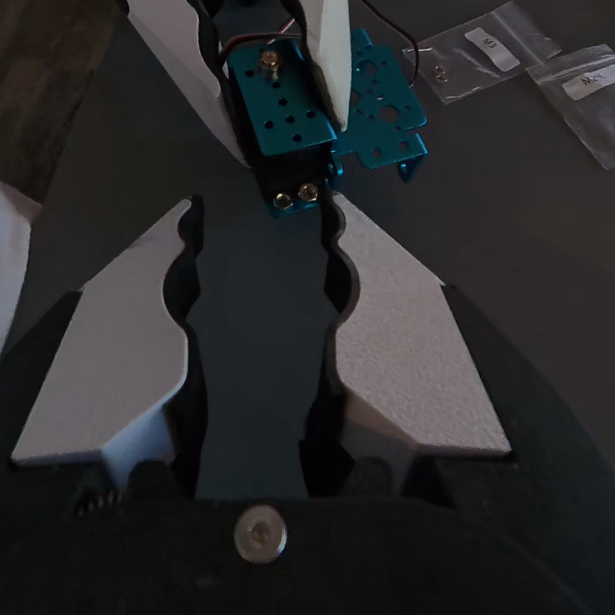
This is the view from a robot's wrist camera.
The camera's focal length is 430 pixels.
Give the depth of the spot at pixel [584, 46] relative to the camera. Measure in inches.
roughly 8.0in
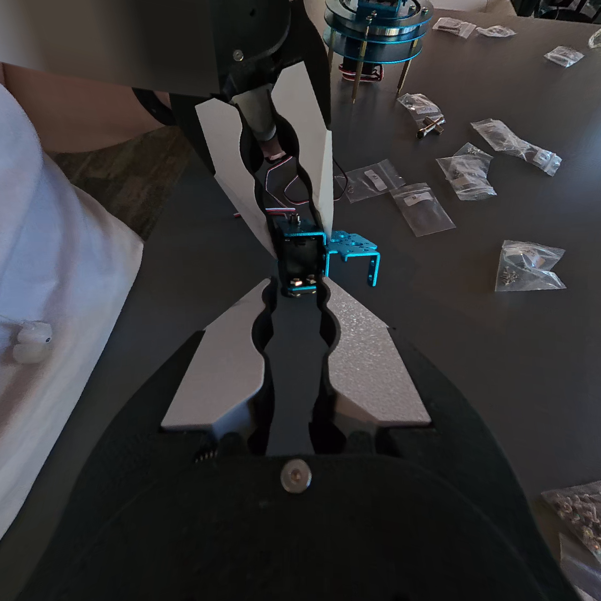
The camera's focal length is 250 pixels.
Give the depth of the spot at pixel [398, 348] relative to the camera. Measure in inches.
roughly 3.4in
